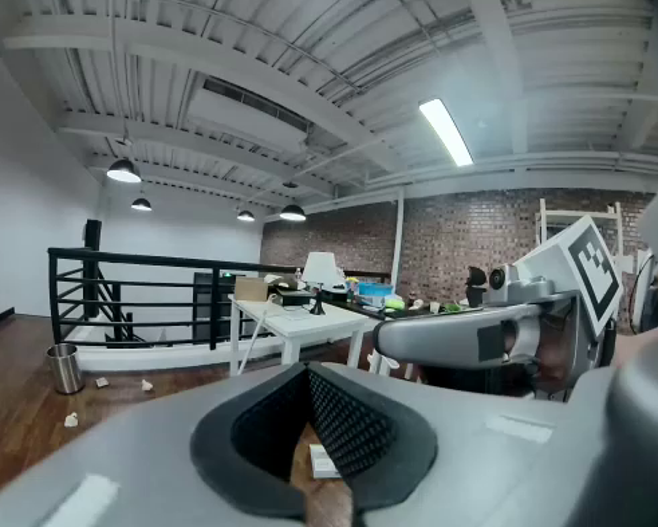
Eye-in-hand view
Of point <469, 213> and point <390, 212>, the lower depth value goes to point <469, 213>.
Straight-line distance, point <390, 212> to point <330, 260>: 3.1m.
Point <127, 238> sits 4.2m from the camera.
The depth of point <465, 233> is 2.9m.
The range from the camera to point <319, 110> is 2.0m.
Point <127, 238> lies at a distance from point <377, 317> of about 6.8m.
